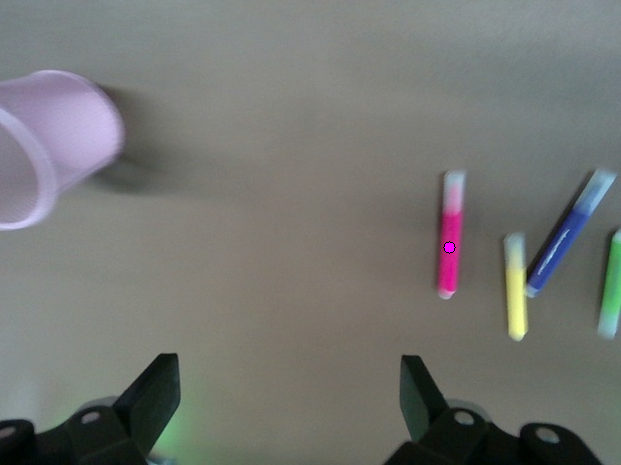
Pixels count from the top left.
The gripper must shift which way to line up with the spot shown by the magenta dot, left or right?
right
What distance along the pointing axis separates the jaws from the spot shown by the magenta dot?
184 millimetres
